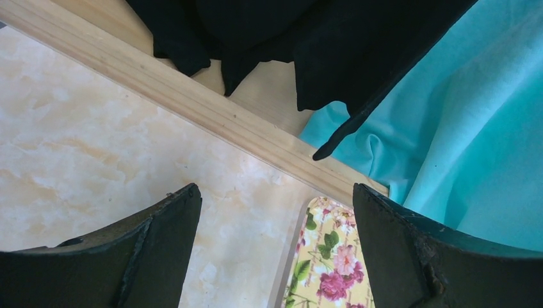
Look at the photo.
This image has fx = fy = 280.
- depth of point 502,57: 0.251 meters.
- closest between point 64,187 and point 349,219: Point 64,187.
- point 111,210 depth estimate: 0.249 meters.
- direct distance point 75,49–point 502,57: 0.420 meters.
